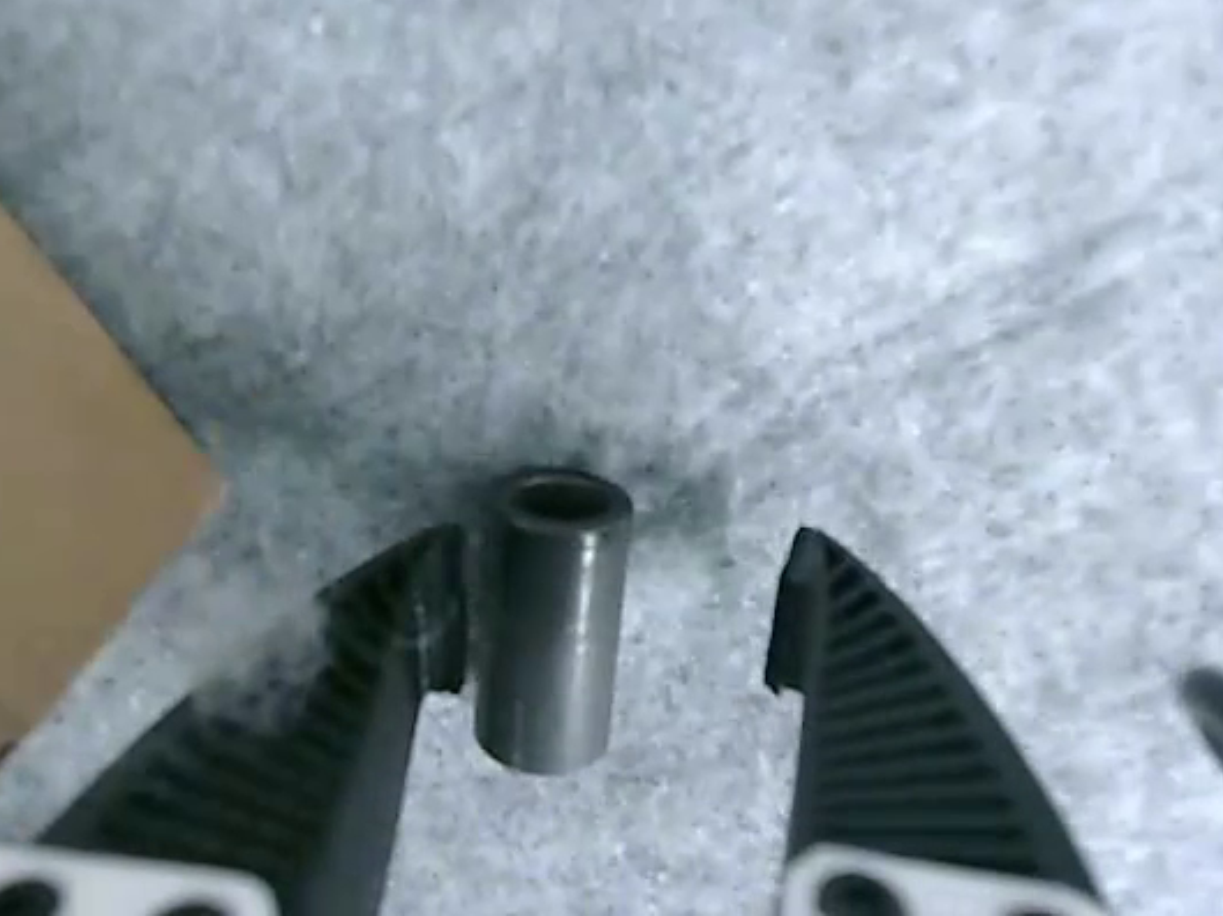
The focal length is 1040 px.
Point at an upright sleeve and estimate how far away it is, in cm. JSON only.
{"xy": [553, 618], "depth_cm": 12.2}
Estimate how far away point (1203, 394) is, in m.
0.128
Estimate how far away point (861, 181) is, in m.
0.124
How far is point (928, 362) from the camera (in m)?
0.129
